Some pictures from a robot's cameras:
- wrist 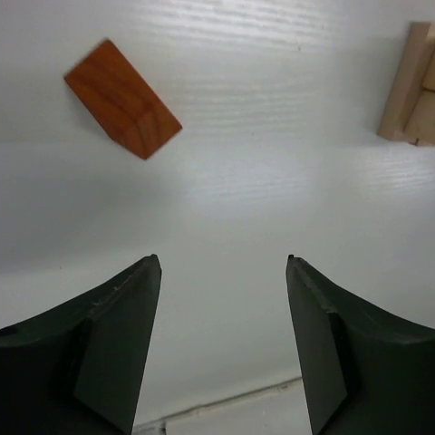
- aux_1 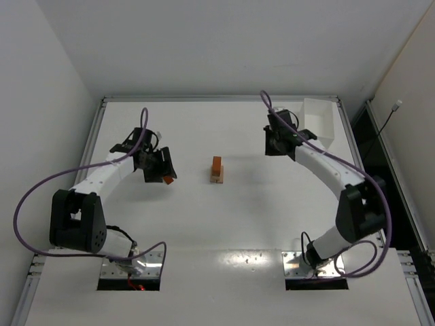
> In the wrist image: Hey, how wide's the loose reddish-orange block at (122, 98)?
roughly 2.9 centimeters
